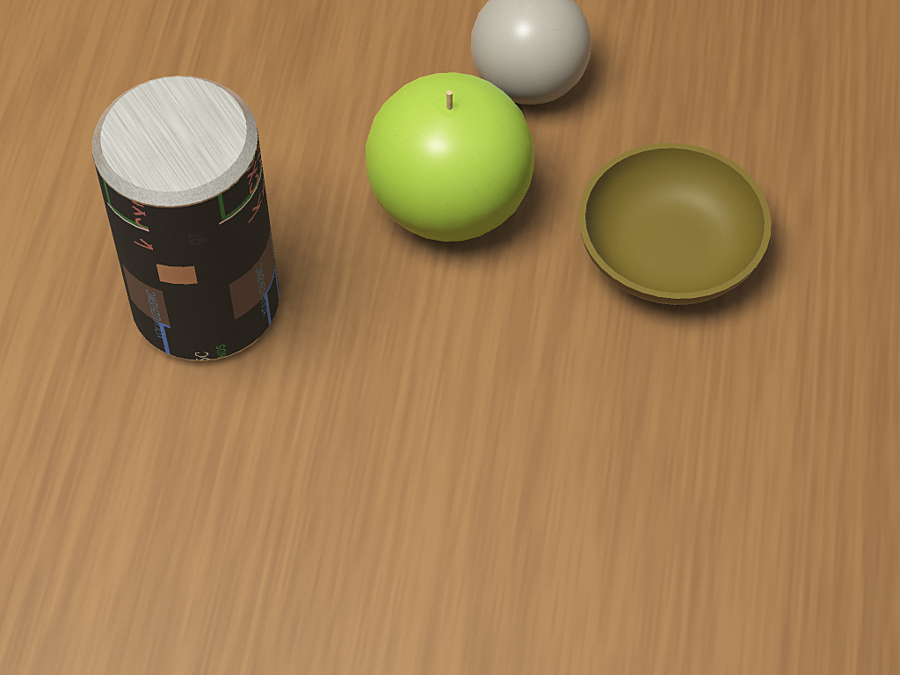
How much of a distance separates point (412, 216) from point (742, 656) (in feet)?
0.778

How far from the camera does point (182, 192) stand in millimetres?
781

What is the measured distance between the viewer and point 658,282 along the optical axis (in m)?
0.900

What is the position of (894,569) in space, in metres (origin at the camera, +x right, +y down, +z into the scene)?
(0.183, 0.096, 0.827)

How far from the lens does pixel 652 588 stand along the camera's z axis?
0.823m

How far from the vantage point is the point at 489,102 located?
87.6 cm

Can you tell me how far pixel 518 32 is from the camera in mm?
916

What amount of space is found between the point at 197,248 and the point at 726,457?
241 millimetres

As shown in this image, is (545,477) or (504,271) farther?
(504,271)

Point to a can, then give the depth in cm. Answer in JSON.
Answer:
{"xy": [189, 215], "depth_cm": 78.9}

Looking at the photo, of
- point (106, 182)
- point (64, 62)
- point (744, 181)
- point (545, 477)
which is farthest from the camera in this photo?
point (64, 62)

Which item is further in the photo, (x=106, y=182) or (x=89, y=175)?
(x=89, y=175)

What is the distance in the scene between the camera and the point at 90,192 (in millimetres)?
933

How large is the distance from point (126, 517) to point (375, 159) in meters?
0.189

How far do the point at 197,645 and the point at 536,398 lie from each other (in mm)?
181

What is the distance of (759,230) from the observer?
89.8 cm

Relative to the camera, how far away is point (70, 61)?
0.976m

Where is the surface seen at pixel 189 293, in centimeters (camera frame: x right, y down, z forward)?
(-10.8, -1.8, 83.4)
